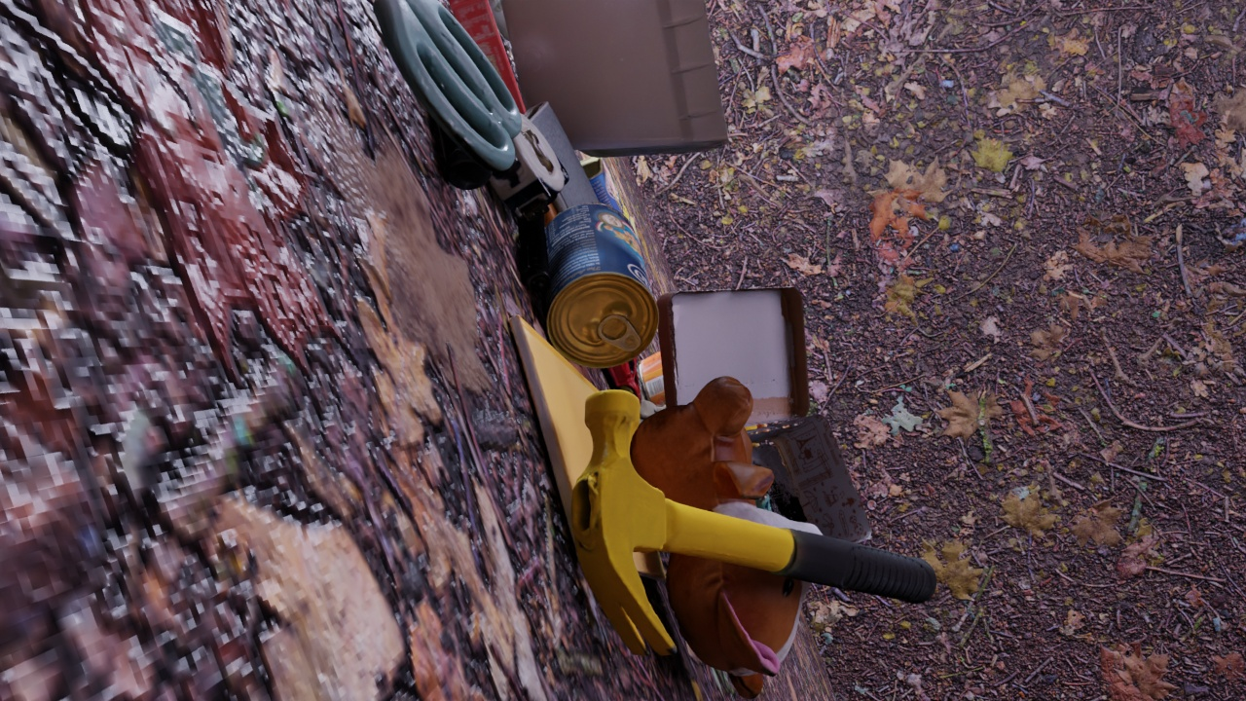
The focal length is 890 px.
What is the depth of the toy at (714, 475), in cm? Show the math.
Opposite edges: (673, 405), (756, 696)
Physical span ≈ 20.8 cm
Span in pixels = sqrt((756 - 673)^2 + (696 - 405)^2) = 303 px
Depth = focal length * physical span / span in pixels = 890 * 20.8 / 303 = 61.1 cm
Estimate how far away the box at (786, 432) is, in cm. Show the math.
Opposite edges: (760, 289), (835, 538)
Physical span ≈ 24.0 cm
Span in pixels = sqrt((835 - 760)^2 + (538 - 289)^2) = 260 px
Depth = focal length * physical span / span in pixels = 890 * 24.0 / 260 = 82.2 cm
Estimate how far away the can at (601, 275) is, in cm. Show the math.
Opposite edges: (599, 203), (599, 368)
Physical span ≈ 11.8 cm
Span in pixels = 368 - 203 = 165 px
Depth = focal length * physical span / span in pixels = 890 * 11.8 / 165 = 63.6 cm
